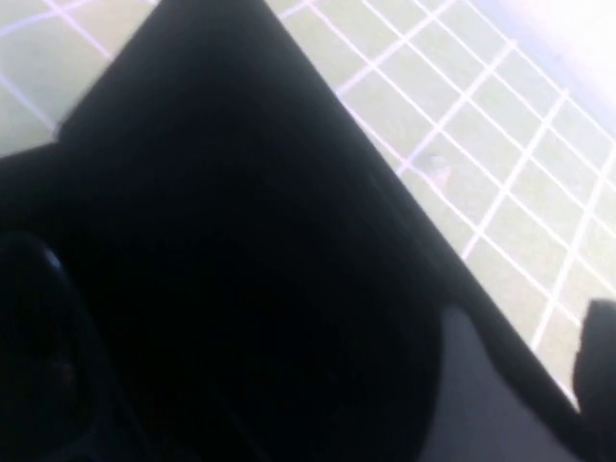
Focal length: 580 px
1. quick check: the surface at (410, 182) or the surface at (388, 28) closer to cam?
The surface at (410, 182)
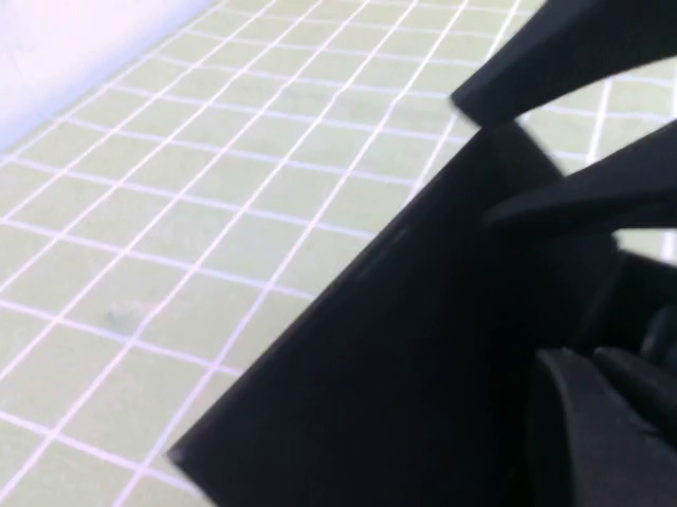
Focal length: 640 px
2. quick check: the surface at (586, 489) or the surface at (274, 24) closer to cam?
The surface at (586, 489)
